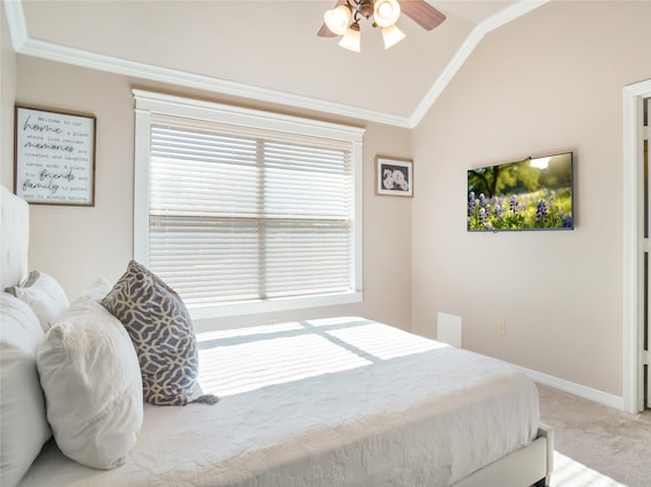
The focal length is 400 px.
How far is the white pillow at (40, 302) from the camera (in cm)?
158.7
